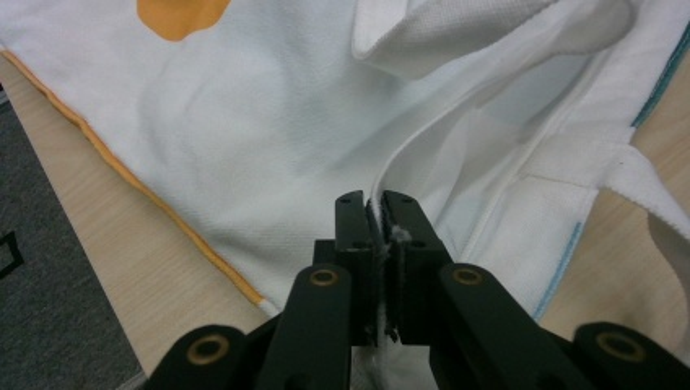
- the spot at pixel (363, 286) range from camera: 8 cm
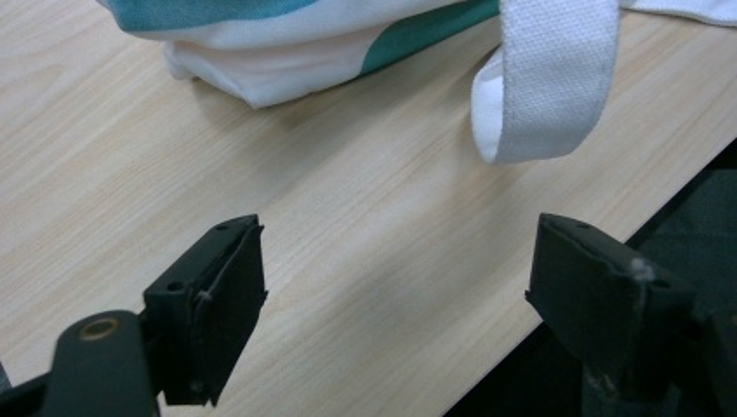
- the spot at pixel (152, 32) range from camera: 12 cm
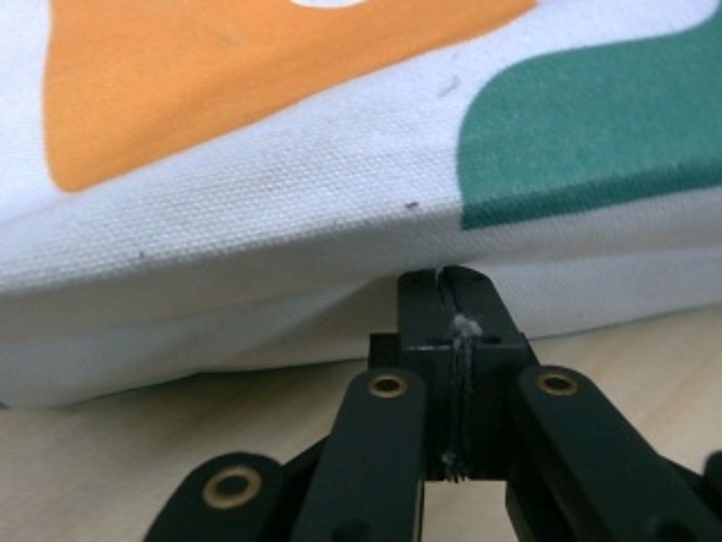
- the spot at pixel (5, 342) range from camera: 11 cm
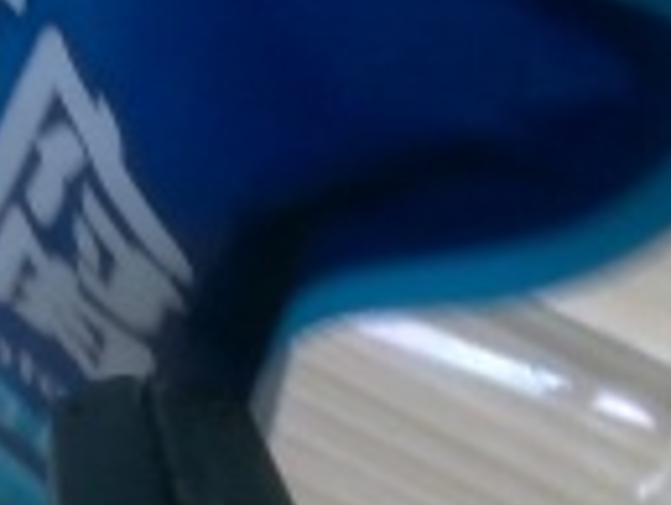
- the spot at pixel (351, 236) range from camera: 12 cm
